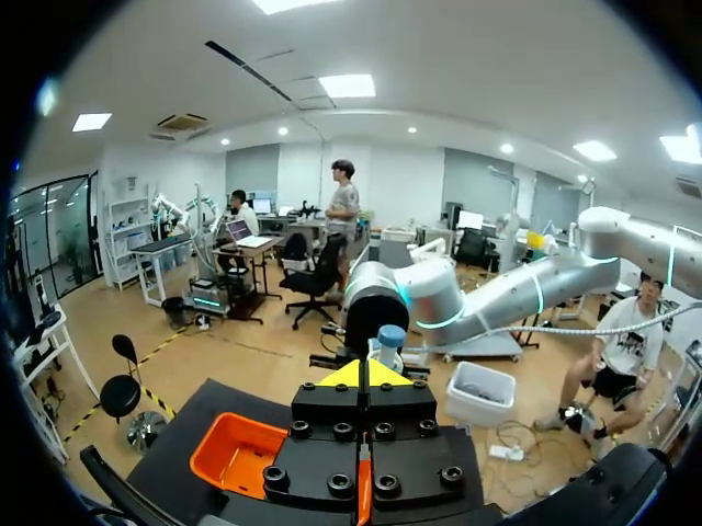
Order the surface at (263, 295) and the surface at (201, 265) by distance to the camera: which is closest? Answer: The surface at (201, 265).
Looking at this photo, would you say the surface at (330, 80) is nearer to the camera than the surface at (461, 143)? Answer: Yes.
What's the distance to the surface at (489, 340) from the camera position? Answer: 1.89 m.
what is distance of the surface at (207, 249) to the camera Answer: 2.25 m.
depth of the surface at (203, 111) Answer: 2.13 m.
How much distance lies between the surface at (207, 249) and the surface at (330, 80), point to point? Answer: 2.36 m.
Give me the direct distance from the surface at (203, 111) to the surface at (201, 265). Answer: 2.28 m.
